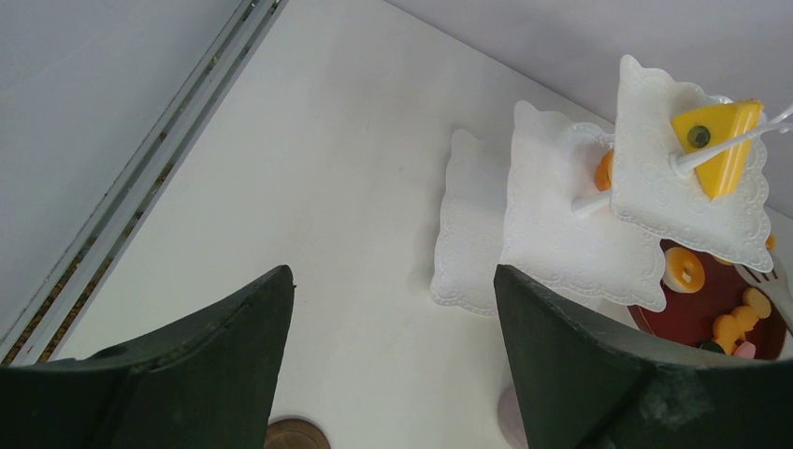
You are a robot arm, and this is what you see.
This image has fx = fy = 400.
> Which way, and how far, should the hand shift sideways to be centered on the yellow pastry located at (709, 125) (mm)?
right: 244mm
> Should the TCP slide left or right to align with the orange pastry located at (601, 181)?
right
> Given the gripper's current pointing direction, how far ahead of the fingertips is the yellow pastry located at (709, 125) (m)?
0.175m
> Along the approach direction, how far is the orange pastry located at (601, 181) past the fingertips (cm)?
22.3cm
